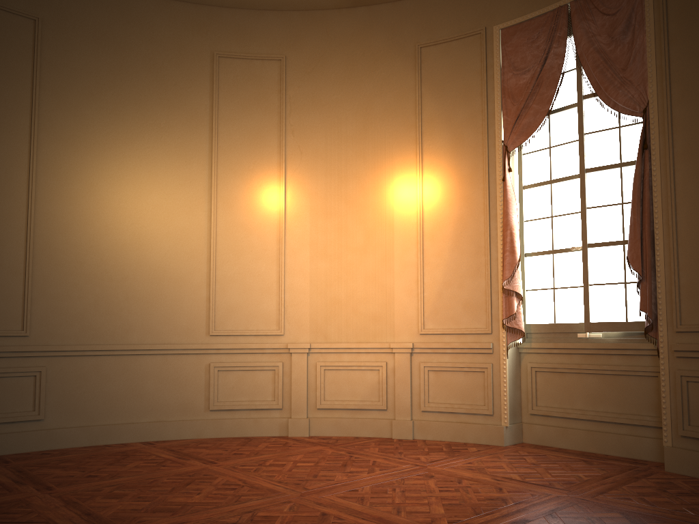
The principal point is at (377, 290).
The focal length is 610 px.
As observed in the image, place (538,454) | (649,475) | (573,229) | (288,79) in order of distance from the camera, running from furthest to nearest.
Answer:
(288,79), (573,229), (538,454), (649,475)

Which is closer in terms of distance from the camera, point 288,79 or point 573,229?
point 573,229

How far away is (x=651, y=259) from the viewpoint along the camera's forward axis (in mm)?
4504

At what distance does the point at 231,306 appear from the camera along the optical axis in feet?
19.3

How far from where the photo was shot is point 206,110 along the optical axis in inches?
235

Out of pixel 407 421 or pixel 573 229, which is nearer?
pixel 573 229

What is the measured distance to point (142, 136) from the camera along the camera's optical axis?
5751 mm

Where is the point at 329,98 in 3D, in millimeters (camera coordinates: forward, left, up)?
(6072, 482, 1920)

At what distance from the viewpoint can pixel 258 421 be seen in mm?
5795

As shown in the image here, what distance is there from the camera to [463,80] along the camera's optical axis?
223 inches

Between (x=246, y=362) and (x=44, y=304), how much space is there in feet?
5.97

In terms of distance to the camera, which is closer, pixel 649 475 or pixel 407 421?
pixel 649 475

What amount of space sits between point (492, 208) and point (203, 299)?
2.86 m

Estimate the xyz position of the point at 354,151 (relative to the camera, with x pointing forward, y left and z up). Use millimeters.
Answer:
(5990, 226, 1367)

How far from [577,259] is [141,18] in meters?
4.67

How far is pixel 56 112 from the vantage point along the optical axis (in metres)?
5.39

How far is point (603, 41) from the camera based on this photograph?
15.8ft

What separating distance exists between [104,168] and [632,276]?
470cm

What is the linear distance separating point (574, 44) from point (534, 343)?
2.61 m

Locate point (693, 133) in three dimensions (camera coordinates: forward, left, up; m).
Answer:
(4.15, -2.17, 1.07)

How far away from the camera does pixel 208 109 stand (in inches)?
235

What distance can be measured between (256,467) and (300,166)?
300 centimetres

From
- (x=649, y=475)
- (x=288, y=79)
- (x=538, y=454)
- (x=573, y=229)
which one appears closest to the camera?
(x=649, y=475)
